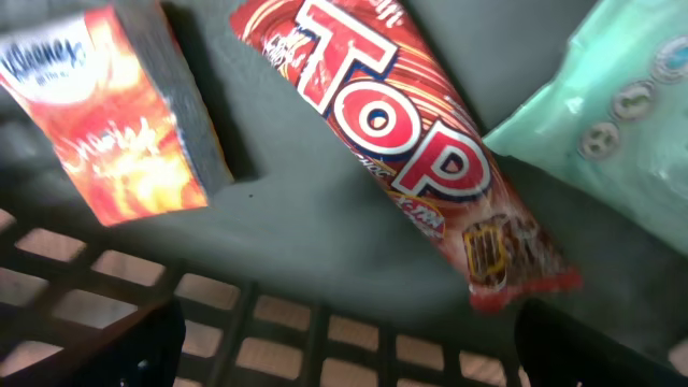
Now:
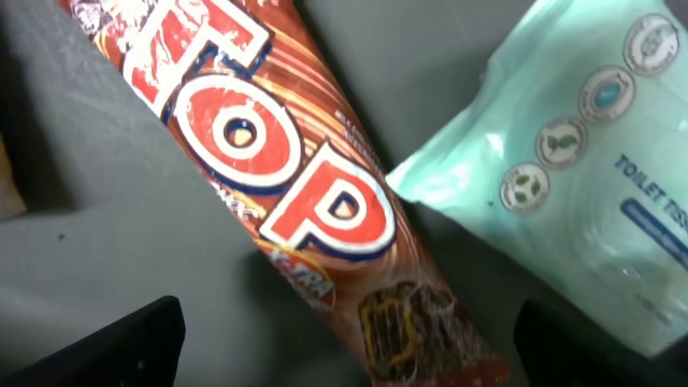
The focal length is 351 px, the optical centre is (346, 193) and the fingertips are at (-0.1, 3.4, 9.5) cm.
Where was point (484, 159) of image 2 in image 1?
[564, 121]
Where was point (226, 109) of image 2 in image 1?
[368, 104]
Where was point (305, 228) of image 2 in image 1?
[424, 181]
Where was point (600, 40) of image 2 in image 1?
[670, 13]
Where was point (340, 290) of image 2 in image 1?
[448, 222]
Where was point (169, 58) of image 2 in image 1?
[328, 74]
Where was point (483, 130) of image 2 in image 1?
[563, 97]
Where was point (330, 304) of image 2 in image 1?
[441, 233]
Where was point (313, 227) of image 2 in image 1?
[429, 180]
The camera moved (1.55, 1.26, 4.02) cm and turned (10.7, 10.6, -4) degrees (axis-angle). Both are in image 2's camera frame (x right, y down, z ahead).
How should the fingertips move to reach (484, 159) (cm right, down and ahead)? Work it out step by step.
Match in image 1: (564, 121)
Lens distortion: small
Corrected for the turn = (564, 121) rotated by (-10.7, -10.6, 4) degrees = (482, 203)
Shift in y = 203 − 159 = 44 px
Pixels from centre = 203 − 193 = 10 px
Depth = (focal length × move down − pixels from centre × move ahead) / shift = (351 × 1.26 − 10 × 4.02) / 44 = (442.26 − 40.2) / 44 = 402.06 / 44 = 9.1 cm
Right of the camera = (x − centre x) × depth / focal length = (484 − 346) × 9.1 / 351 = 3.6 cm
Down from the camera = (y − centre y) × depth / focal length = (159 − 193) × 9.1 / 351 = -0.9 cm
Offset = (right, down, depth) − fingertips = (3.6, -0.9, 9.1) − (-0.1, 3.4, 9.5) = (3.7, -4.3, -0.4) cm
Between the fingers? no
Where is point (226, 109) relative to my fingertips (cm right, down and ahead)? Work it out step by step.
Match in image 1: (368, 104)
Lens distortion: small
Corrected for the turn = (368, 104) rotated by (-10.7, -10.6, 4) degrees = (307, 171)
Shift in x = 307 − 226 = 81 px
Pixels from centre = 307 − 346 = -39 px
Depth = (focal length × move right − pixels from centre × move ahead) / shift = (351 × 1.55 − (-39) × 4.02) / 81 = (544.05 − (-156.78)) / 81 = 700.83 / 81 = 8.7 cm
Right of the camera = (x − centre x) × depth / focal length = (226 − 346) × 8.7 / 351 = -3.0 cm
Down from the camera = (y − centre y) × depth / focal length = (109 − 193) × 8.7 / 351 = -2.1 cm
Offset = (right, down, depth) − fingertips = (-3.0, -2.1, 8.7) − (-0.1, 3.4, 9.5) = (-2.9, -5.5, -0.8) cm
Between the fingers? no
